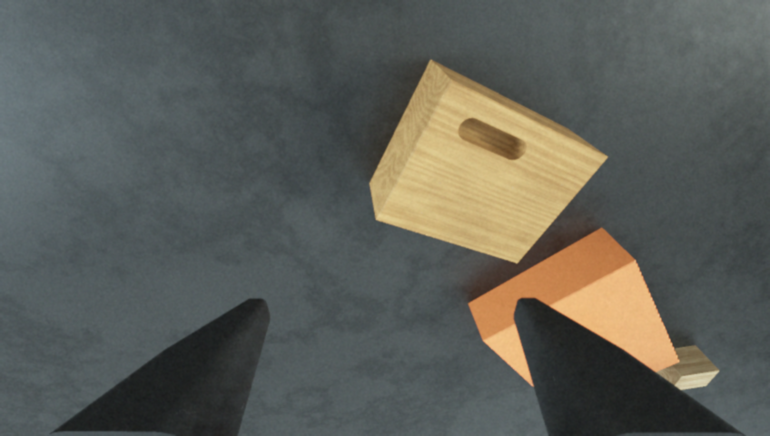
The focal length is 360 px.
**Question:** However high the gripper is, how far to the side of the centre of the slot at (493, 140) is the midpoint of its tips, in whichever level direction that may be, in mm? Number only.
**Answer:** 58

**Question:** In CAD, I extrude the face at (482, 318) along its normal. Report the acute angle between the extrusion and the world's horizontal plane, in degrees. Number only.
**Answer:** 0

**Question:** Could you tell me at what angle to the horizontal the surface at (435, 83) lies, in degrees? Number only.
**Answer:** 90

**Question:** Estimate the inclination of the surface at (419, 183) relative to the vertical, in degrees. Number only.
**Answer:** 90

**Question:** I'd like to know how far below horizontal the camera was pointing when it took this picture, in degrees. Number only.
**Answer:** 54

